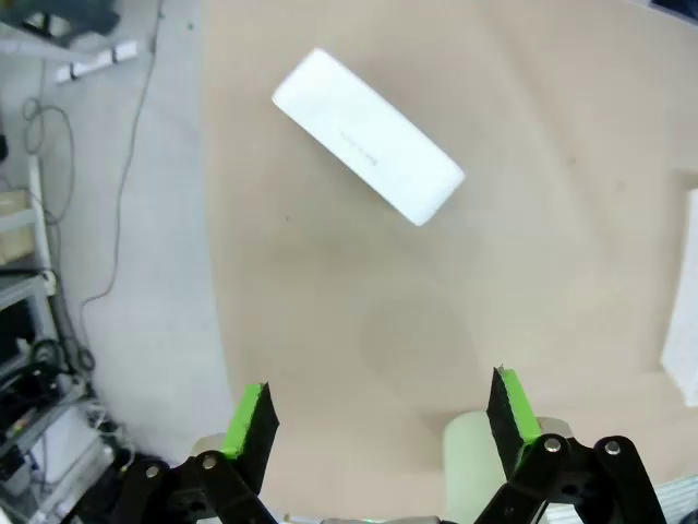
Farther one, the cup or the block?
cup
